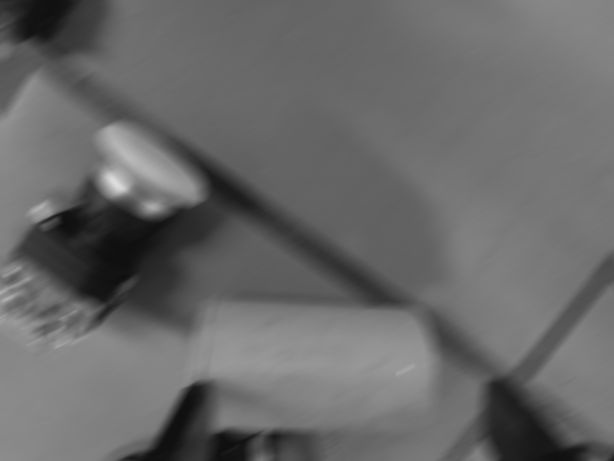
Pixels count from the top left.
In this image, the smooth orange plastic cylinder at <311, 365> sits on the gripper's left.
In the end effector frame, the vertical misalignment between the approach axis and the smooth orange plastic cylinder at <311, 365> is 0.6 inches up.
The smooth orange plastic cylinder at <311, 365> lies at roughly 5.8 inches from the camera.
